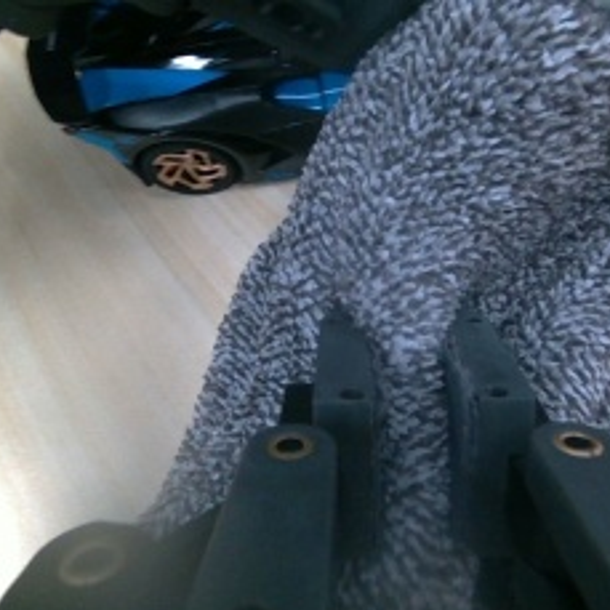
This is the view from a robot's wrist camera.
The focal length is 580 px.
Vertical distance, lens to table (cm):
12.3
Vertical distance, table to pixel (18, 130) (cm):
0.0
